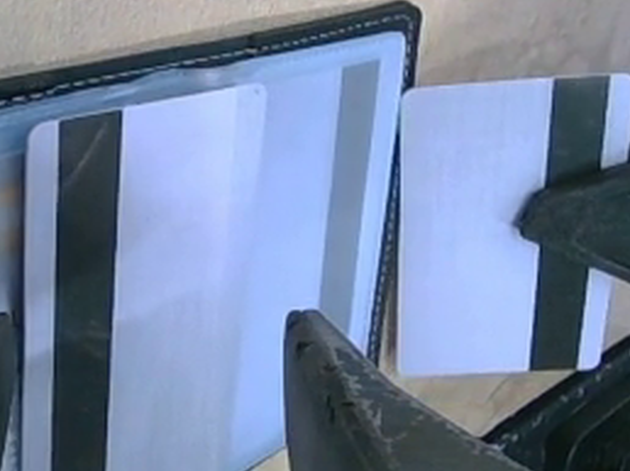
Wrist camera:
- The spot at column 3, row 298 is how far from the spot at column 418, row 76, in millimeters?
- 124 millimeters.
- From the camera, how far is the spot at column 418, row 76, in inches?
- 9.1 inches.
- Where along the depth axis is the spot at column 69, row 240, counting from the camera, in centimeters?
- 15.0 centimeters.
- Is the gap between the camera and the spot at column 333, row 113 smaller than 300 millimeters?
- Yes.
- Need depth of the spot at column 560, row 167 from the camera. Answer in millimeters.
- 235 millimeters.
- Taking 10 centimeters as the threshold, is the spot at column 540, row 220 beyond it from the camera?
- Yes.
